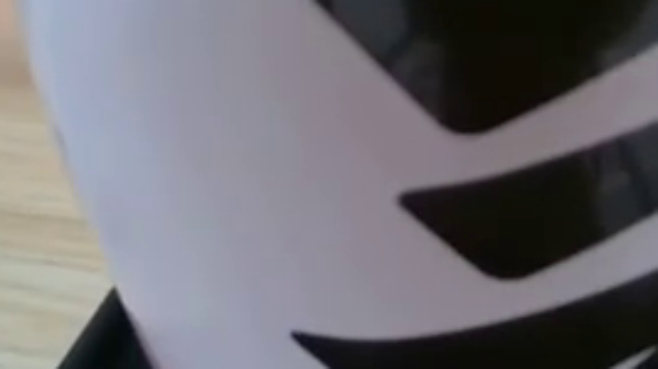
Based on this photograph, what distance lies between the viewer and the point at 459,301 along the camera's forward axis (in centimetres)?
5.6

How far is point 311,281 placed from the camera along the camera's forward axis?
5.8 cm

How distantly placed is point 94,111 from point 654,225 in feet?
0.13

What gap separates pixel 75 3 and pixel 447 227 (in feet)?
0.10

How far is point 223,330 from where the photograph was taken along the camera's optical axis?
0.06 metres

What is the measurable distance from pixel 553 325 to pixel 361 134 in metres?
0.02

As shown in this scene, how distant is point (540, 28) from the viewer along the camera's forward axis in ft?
0.15

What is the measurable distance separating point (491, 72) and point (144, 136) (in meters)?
0.03

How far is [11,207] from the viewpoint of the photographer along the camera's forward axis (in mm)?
320

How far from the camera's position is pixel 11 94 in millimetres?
406

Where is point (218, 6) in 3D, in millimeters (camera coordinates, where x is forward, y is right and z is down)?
(50, -7, -11)

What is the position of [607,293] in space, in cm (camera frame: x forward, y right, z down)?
(5.6, 2.0, 0.8)

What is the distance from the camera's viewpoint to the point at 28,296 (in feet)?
0.90

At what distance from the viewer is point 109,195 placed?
0.06m

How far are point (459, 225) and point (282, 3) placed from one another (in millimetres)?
18

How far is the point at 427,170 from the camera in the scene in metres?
0.05

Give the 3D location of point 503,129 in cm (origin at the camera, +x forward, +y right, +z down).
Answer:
(4.9, 1.1, -0.3)

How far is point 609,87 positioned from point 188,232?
0.03 m
